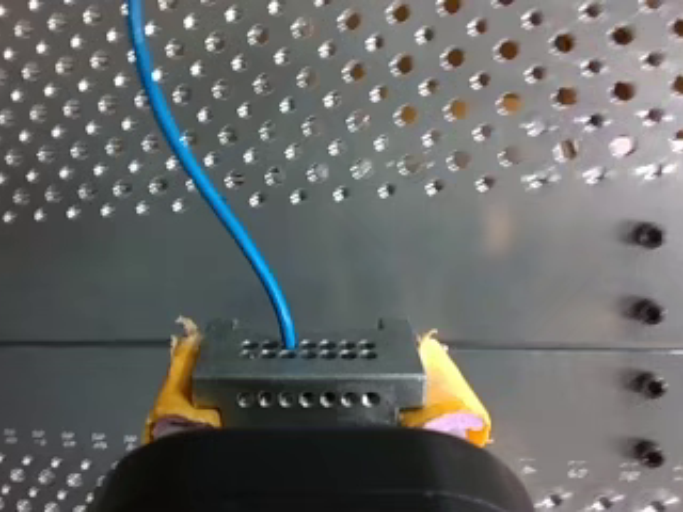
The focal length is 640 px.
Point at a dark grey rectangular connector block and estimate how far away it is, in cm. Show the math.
Location: (342, 380)
Endpoints: (195, 373), (423, 373)
Size in the image = 423 - 195 = 228 px
Physical size ≈ 3.9 cm
Distance from the camera = focal length × physical size / size in the image = 640 × 3.9 / 228 = 10.9 cm
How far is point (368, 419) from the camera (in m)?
0.110
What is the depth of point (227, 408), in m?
0.111
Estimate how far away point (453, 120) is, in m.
0.259
